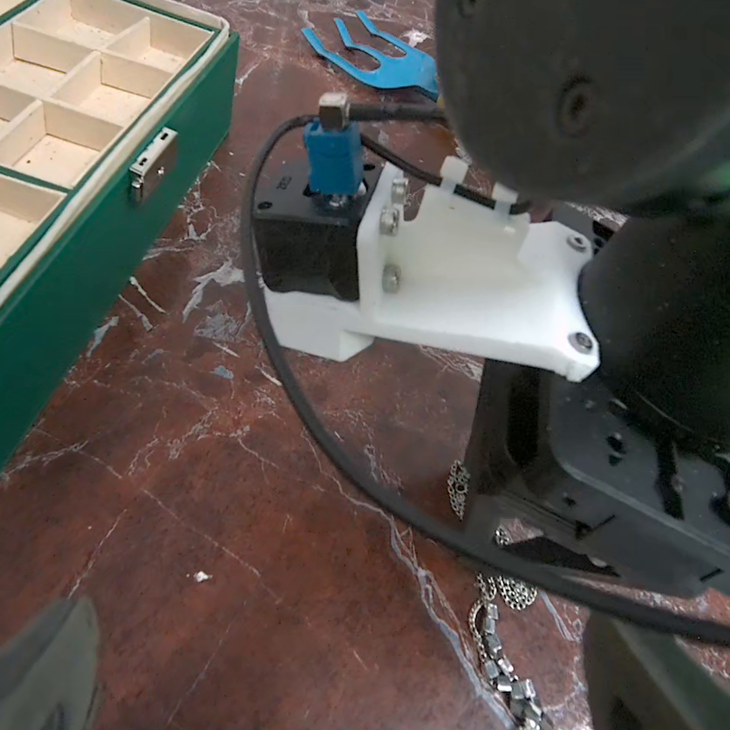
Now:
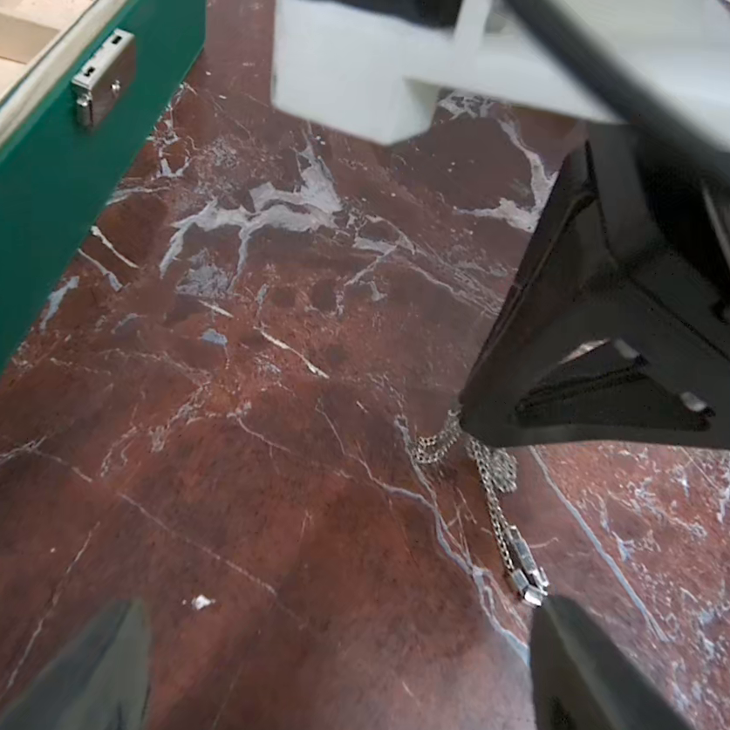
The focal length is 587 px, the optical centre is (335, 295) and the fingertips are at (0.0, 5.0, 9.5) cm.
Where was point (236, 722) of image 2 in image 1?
[222, 668]
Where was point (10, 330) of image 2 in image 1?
[66, 356]
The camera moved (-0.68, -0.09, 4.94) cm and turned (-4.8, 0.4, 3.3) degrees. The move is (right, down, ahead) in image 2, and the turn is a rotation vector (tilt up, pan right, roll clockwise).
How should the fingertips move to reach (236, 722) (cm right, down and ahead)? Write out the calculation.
Same point in image 1: (222, 668)
Lens distortion: small
Without the rotation = (222, 668) rotated by (4.8, -0.4, -3.3) degrees = (243, 608)
Parallax in y = 608 - 722 = -114 px
Pixels from centre = 608 - 295 = 313 px
Depth = (focal length * move down - pixels from centre * move ahead) / parallax = (587 * (-0.09) - 313 * 4.94) / (-114) = (-52.83 - 1546.22) / (-114) = -1599.05 / (-114) = 14.0 cm
Right of the camera ≈ -2.4 cm
Down from the camera ≈ 9.6 cm
Offset = (right, down, depth) - fingertips = (-2.4, 9.6, 14.0) - (0.0, 5.0, 9.5) = (-2.4, 4.6, 4.5) cm
If I closed now, would that point be between the fingertips? no
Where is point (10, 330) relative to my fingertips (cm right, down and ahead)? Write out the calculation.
Same point in image 1: (66, 356)
Lens distortion: small
Without the rotation = (66, 356) rotated by (4.8, -0.4, -3.3) degrees = (65, 322)
Parallax in x = 65 - 10 = 55 px
Pixels from centre = 65 - 335 = -270 px
Depth = (focal length * move right - pixels from centre * move ahead) / parallax = (587 * (-0.68) - (-270) * 4.94) / 55 = (-399.16 - (-1333.8)) / 55 = 934.64 / 55 = 17.0 cm
Right of the camera = (x - centre x) * depth / focal length = (10 - 335) * 17.0 / 587 = -9.4 cm
Down from the camera = (y - centre y) * depth / focal length = (330 - 295) * 17.0 / 587 = 1.0 cm
Offset = (right, down, depth) - fingertips = (-9.4, 1.0, 17.0) - (0.0, 5.0, 9.5) = (-9.4, -4.0, 7.5) cm
If I closed now, would that point be between the fingertips? no
